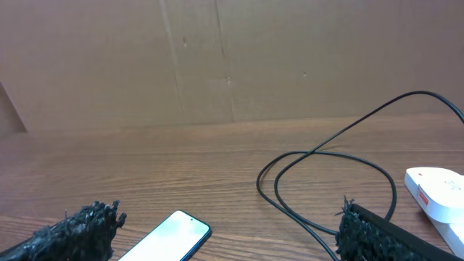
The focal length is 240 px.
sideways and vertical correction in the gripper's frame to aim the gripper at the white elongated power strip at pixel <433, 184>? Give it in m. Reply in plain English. To line the gripper up with the white elongated power strip at pixel <433, 184> in its own frame, it should move 0.254 m to the right and 0.113 m down.
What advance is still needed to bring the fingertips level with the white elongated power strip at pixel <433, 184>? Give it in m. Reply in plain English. The along-axis distance from the fingertips to the white elongated power strip at pixel <433, 184> works out to 0.167 m.
